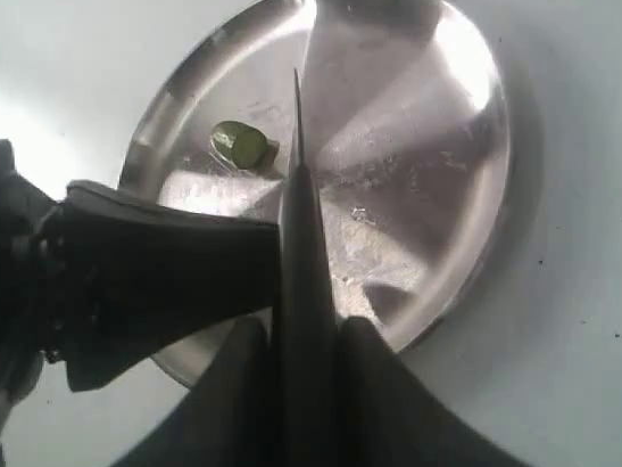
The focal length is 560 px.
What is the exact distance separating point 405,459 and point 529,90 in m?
0.25

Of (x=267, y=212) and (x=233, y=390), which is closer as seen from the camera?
(x=233, y=390)

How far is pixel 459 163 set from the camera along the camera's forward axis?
0.28 m

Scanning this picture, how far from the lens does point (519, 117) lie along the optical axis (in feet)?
0.91

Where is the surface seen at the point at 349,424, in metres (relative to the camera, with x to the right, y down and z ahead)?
(0.006, 0.030, 0.091)

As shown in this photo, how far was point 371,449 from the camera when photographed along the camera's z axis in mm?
78

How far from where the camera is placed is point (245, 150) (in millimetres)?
338

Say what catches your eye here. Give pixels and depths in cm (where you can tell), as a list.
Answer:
- plate [429,140]: 29.5 cm
- black knife [300,209]
- small green vegetable [241,145]: 33.6 cm

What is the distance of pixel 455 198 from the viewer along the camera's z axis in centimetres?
27.8

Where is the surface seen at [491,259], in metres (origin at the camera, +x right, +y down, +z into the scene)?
(0.083, 0.012, 0.264)

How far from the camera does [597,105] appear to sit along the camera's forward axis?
10.34 inches

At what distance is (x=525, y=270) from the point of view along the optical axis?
0.837 feet

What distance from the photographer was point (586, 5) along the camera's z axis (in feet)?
0.92

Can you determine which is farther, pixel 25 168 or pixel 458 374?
pixel 25 168

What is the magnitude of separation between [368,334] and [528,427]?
157 mm

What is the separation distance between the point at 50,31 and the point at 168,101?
0.756 ft

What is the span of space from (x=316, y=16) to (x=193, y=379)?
23.4 cm

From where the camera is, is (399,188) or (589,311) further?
(399,188)
